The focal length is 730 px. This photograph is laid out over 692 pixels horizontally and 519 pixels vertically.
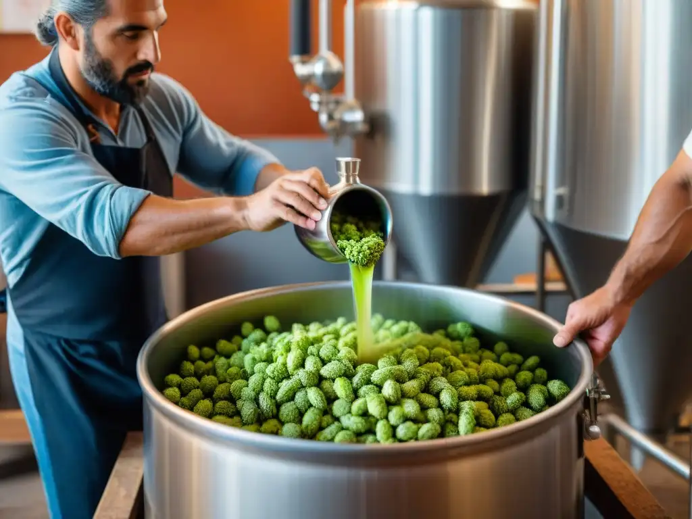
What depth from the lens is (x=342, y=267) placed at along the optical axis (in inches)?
114

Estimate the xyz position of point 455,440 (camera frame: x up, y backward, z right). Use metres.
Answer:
(-0.18, -0.74, 0.11)

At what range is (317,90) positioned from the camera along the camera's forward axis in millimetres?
2133

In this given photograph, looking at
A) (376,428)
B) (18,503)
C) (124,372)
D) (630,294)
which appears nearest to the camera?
(376,428)

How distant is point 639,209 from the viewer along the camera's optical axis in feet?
4.68

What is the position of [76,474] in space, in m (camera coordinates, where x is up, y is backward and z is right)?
(-0.40, -1.34, -0.50)

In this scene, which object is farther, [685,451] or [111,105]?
[685,451]

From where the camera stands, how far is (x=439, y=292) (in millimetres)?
1300

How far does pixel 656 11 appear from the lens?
53.5 inches

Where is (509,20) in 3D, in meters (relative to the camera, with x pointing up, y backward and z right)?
(0.60, -1.83, 0.41)

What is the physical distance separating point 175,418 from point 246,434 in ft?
0.37

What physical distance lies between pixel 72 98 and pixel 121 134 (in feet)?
0.40

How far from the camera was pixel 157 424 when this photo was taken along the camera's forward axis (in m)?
0.87

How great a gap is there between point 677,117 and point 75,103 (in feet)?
3.57

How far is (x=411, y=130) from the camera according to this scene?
189cm

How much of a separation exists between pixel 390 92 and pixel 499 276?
1.31m

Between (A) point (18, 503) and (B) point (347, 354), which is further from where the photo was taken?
(A) point (18, 503)

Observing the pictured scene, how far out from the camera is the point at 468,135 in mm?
1847

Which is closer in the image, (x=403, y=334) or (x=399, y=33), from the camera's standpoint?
(x=403, y=334)

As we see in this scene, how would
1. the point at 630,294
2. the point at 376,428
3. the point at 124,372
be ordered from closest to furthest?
1. the point at 376,428
2. the point at 630,294
3. the point at 124,372

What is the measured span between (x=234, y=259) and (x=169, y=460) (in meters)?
2.05

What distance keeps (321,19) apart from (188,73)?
1.53 meters

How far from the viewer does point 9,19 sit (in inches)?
61.2
